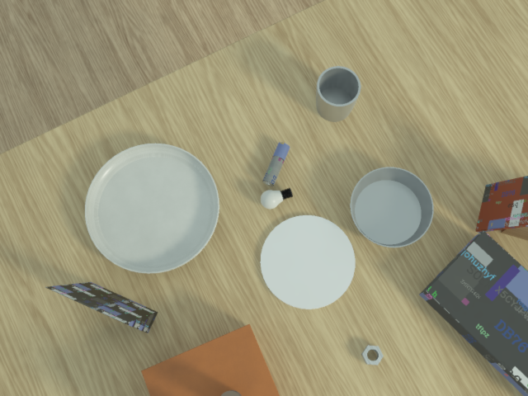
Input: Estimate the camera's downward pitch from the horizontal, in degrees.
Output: 75
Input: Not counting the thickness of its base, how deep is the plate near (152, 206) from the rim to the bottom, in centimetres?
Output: 1.3
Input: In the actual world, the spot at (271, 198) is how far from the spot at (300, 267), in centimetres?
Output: 8.2
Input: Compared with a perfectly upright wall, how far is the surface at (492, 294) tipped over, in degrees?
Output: 90
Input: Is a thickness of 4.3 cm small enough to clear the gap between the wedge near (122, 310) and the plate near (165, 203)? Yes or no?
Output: No.
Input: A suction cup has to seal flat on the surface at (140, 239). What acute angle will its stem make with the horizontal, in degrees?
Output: 90
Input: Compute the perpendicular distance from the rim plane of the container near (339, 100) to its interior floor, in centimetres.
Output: 4.5
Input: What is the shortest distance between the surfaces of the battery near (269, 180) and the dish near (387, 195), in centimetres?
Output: 8.6
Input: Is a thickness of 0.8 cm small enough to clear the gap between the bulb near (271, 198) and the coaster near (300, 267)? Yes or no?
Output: Yes.
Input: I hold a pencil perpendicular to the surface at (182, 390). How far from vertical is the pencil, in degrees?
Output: 0
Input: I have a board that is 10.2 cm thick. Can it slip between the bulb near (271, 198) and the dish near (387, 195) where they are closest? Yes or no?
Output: No.
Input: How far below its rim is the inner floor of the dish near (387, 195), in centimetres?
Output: 2.4
